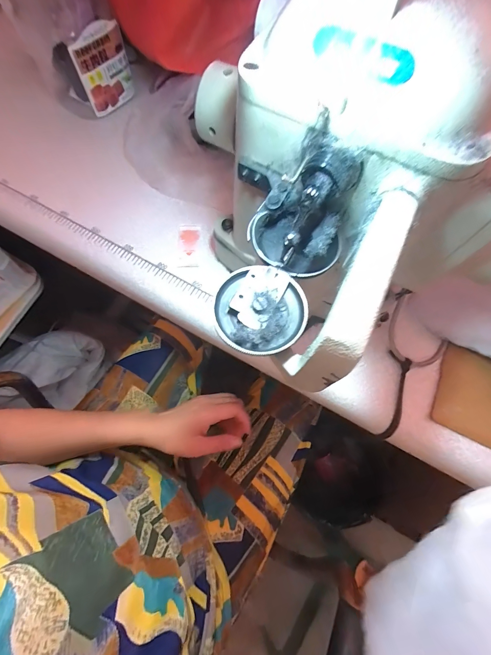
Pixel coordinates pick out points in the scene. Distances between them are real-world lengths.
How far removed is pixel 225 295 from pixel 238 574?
41.4cm

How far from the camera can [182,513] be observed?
0.373 meters

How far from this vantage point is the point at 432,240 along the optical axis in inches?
7.76

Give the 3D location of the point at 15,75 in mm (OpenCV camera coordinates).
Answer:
(-366, -401, 455)

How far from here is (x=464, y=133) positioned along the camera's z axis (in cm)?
14.3

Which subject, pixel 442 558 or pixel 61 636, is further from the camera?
pixel 61 636

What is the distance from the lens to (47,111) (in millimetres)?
428

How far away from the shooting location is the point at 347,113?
147mm

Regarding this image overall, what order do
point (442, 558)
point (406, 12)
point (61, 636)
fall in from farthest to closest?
point (61, 636) → point (442, 558) → point (406, 12)

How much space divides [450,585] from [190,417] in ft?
0.900

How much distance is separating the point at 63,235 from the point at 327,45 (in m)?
0.346

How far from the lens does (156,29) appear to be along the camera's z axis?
0.897 ft

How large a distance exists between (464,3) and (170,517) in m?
0.493

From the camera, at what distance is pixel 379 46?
0.135 m

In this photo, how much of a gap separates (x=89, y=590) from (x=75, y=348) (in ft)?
1.963

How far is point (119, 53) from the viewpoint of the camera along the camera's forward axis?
36.9 cm

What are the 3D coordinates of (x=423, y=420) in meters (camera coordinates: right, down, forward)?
(0.186, 0.098, 0.299)

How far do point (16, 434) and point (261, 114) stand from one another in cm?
40.8

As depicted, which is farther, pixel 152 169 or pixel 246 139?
pixel 152 169

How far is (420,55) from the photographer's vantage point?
13.4 centimetres

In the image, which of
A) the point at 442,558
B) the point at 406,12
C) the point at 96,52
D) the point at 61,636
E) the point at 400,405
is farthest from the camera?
the point at 96,52

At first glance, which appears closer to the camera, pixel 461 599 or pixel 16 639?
pixel 461 599

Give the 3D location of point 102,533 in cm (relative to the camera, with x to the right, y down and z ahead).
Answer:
(-13.6, 19.6, 27.1)
